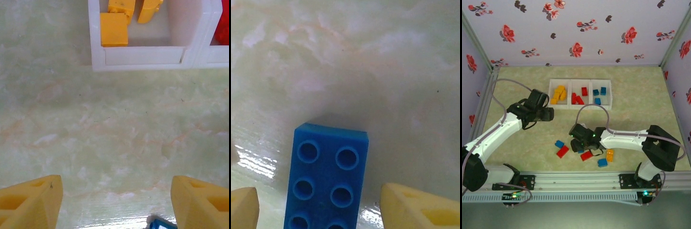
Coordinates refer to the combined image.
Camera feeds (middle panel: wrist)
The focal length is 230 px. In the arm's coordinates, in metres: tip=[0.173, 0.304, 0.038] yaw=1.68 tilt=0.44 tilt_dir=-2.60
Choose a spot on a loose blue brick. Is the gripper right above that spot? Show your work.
Loose blue brick: at (327, 170)
Going straight down, the gripper lands at: (322, 189)
Error right in the image ~ 0.003 m
Error up in the image ~ 0.008 m
Image right, in the arm's axes = (cos(yaw), sin(yaw)) = (cos(1.68), sin(1.68)) = (-0.109, 0.994)
Image up, in the arm's axes = (-sin(yaw), cos(yaw)) = (-0.994, -0.109)
Move = error right * image right + error up * image up = 0.003 * (-0.109, 0.994) + 0.008 * (-0.994, -0.109) = (-0.008, 0.002) m
Target = tip + move = (0.173, 0.304) + (-0.008, 0.002) = (0.165, 0.306) m
Distance to move = sqrt((-0.008)**2 + 0.002**2) = 0.008 m
Lined up (within 0.02 m)? 0.008 < 0.02, so yes
